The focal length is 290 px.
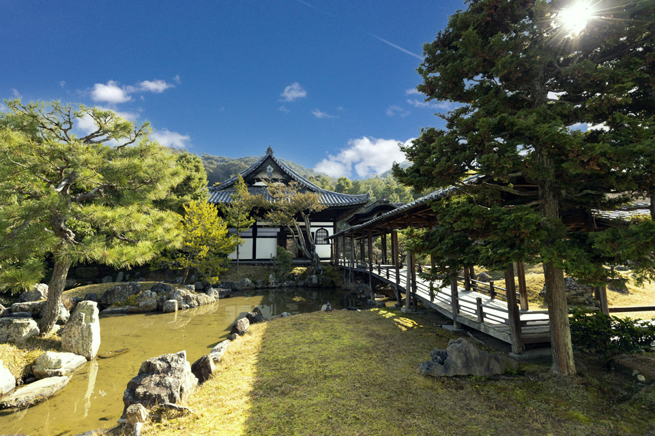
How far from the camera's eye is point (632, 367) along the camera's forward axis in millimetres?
4387

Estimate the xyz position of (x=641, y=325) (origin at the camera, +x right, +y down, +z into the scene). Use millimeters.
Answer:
(5304, 1825, 4883)

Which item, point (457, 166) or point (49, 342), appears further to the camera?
point (49, 342)

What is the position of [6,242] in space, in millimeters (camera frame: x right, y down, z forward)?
(-6052, 457, 5453)

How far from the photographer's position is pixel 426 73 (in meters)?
5.08

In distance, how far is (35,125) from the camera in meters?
6.68

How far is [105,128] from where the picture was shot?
7.36m

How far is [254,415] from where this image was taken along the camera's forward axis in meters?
3.92

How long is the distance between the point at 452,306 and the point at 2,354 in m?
9.96

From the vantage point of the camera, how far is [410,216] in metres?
8.86

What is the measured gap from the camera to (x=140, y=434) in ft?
12.0

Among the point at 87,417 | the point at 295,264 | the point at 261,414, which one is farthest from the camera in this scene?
the point at 295,264

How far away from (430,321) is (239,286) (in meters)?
12.2

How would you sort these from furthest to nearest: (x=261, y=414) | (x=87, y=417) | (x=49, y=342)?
(x=49, y=342), (x=87, y=417), (x=261, y=414)

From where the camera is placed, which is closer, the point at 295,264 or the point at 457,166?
the point at 457,166

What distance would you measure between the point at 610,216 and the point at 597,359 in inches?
105

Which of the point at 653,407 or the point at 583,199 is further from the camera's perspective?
the point at 583,199

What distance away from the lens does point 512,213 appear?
12.2ft

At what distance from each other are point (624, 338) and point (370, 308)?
24.8 ft

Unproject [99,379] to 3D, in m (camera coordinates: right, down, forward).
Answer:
(-4.84, 3.42, 6.13)

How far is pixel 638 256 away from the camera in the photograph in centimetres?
318

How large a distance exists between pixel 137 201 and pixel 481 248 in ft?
25.8

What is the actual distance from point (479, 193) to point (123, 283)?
1510 cm
